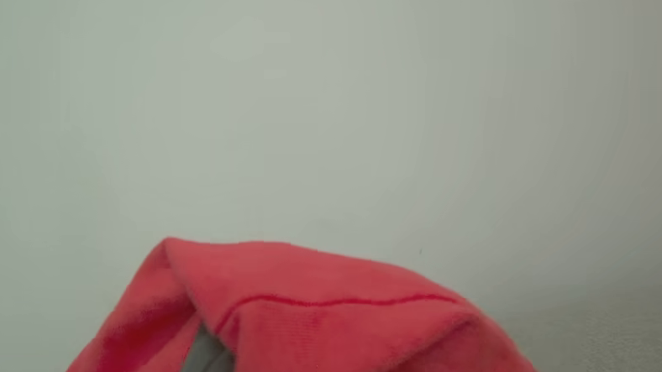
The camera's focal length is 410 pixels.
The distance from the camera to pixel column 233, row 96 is 66.1 cm.
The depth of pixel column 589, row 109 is 68.8 cm.
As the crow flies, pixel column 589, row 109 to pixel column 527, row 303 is 32.7 cm.
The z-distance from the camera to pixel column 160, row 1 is 62.7 cm.
